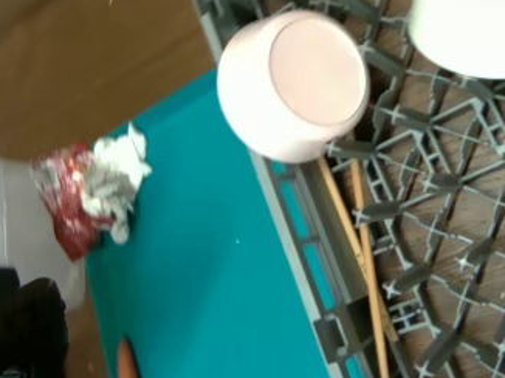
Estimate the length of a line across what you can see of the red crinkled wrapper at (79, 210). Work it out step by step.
Actual size ≈ 12.0 cm
Edges: (57, 150), (92, 245)
Size in pixels = √((92 - 57)² + (245 - 150)²) = 101 px
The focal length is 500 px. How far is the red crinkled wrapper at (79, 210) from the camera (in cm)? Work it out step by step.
Depth = focal length · actual size / size in pixels = 500 · 12.0 / 101 = 59.4 cm
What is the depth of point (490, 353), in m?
0.364
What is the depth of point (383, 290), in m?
0.410
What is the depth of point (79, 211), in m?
0.575
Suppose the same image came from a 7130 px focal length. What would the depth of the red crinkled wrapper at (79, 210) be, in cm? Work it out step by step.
Depth = focal length · actual size / size in pixels = 7130 · 12.0 / 101 = 847.1 cm
